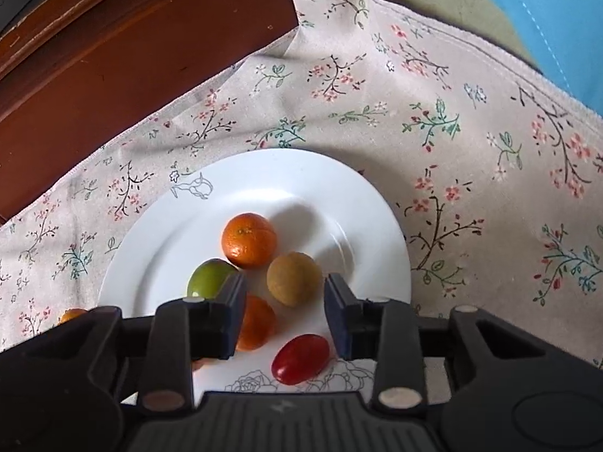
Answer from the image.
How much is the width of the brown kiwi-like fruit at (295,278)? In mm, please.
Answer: It measures about 29 millimeters.
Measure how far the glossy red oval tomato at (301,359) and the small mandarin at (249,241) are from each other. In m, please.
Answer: Roughly 0.074 meters.
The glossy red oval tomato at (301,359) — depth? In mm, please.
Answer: Somewhere near 177 millimeters.
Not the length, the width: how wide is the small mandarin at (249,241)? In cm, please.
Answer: Somewhere near 3.3 centimeters.
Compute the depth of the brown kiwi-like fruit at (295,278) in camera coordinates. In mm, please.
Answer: Depth: 197 millimeters.
